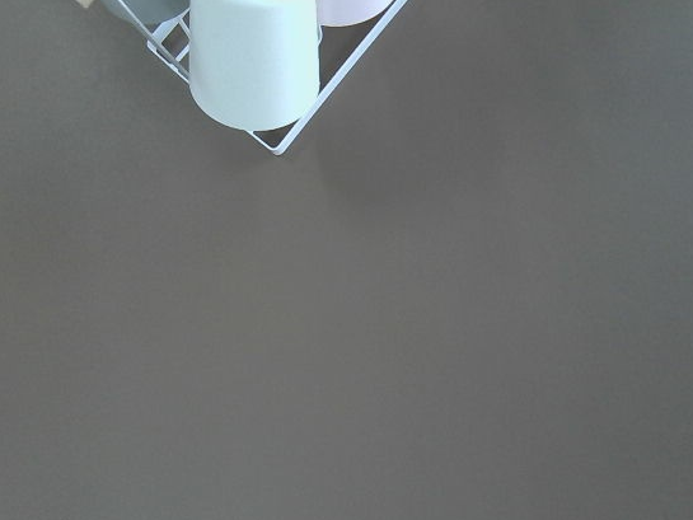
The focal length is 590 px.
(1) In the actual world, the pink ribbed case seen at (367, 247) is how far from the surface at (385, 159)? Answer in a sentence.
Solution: I'd need a view that shows the pink ribbed case, and this one doesn't.
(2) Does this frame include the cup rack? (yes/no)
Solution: Yes.
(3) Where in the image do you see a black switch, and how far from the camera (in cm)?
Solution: I don't see any black switch in this image.
